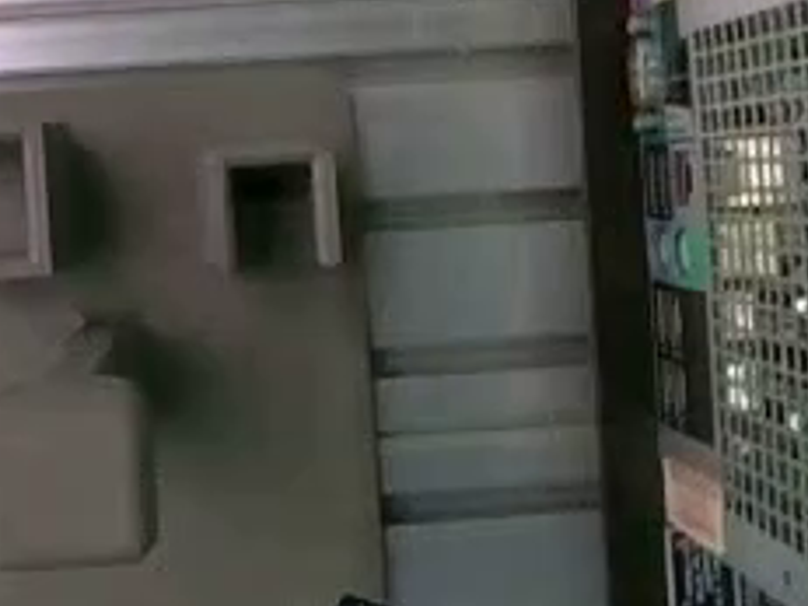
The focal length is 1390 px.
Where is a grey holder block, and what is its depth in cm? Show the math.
Location: (267, 194)
Edge pixels: (205, 213), (337, 205)
Size in pixels = √((337 − 205)² + (213 − 205)²) = 132 px
Actual size ≈ 3.2 cm
Depth = focal length × actual size / size in pixels = 1390 × 3.2 / 132 = 33.7 cm
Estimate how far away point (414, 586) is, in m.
0.38
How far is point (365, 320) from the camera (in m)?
0.37
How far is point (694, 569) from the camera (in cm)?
35.8
